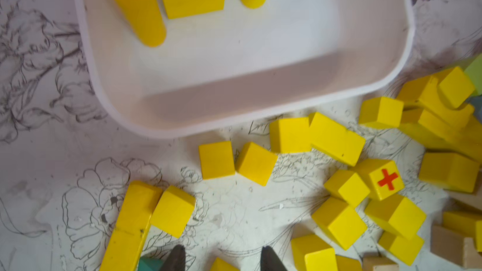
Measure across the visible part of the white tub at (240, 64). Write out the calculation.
Real size ≈ 23.7 cm
Opposite edges: (85, 55), (408, 55)
Size in the image = 408 − 85 = 323 px
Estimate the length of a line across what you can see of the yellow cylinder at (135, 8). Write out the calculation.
Real size ≈ 2.7 cm
Opposite edges: (123, 13), (156, 1)
Size in the image = √((156 − 123)² + (13 − 1)²) = 35 px
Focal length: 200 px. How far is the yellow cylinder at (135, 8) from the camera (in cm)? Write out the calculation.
Distance from the camera = focal length × real size ÷ size in the image = 200 × 2.7 ÷ 35 = 15.4 cm
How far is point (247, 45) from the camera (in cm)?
20.8
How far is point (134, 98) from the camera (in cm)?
18.8
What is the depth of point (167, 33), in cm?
20.2
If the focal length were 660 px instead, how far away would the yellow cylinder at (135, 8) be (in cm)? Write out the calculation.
Distance from the camera = focal length × real size ÷ size in the image = 660 × 2.7 ÷ 35 = 50.9 cm
